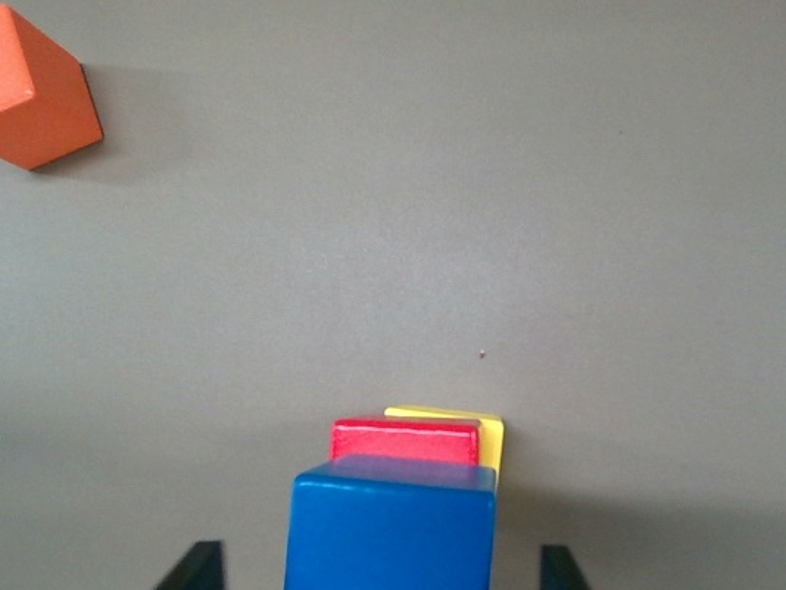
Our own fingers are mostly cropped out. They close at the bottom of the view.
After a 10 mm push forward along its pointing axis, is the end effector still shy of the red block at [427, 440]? Yes
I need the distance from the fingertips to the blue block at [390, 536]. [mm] About 34 mm
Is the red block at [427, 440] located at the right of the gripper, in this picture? Yes
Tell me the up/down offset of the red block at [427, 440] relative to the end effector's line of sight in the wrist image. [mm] 30 mm up
